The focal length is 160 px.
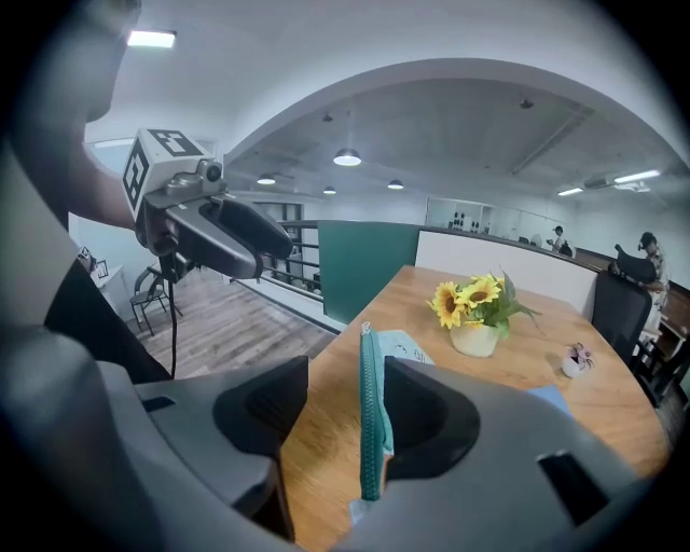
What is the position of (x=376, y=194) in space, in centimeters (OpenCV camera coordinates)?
(97.0, -262.3, 484.8)

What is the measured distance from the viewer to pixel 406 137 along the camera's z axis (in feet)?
9.01

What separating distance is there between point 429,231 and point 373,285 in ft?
1.71

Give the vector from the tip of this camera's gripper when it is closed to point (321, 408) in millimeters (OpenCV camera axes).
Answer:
(-30, 143, 95)

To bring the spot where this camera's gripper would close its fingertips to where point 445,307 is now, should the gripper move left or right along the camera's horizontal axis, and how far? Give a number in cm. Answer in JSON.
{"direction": "right", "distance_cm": 22.7}

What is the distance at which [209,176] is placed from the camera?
0.12 m

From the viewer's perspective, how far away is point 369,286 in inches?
45.62

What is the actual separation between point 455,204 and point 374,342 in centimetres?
555.0

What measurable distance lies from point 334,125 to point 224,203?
382.5 centimetres

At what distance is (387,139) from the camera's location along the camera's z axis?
9.584 feet

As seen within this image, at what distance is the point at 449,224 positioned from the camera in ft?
14.62

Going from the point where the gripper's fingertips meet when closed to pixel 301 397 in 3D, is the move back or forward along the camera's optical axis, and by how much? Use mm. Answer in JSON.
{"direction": "back", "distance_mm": 26}

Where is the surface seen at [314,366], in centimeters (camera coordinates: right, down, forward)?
(-6.0, 16.7, 27.7)

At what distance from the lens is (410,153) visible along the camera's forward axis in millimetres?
3249

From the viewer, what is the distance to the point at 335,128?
8.784 ft

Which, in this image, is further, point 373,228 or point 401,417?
point 373,228

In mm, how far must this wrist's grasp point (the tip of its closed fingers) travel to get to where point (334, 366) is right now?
207

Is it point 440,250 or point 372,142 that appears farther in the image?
point 372,142

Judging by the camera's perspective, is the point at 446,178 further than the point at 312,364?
Yes

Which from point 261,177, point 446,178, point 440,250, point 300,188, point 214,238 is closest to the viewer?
point 214,238

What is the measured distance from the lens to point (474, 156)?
2.71 metres

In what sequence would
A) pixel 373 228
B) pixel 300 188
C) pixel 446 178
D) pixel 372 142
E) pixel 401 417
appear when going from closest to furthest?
1. pixel 401 417
2. pixel 373 228
3. pixel 372 142
4. pixel 446 178
5. pixel 300 188

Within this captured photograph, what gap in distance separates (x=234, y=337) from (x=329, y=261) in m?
1.15

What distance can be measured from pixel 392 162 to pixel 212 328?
5005mm

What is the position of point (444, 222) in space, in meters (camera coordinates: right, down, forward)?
(3.068, -1.681, 4.505)

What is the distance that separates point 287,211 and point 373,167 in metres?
3.32

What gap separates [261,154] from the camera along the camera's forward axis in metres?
3.39
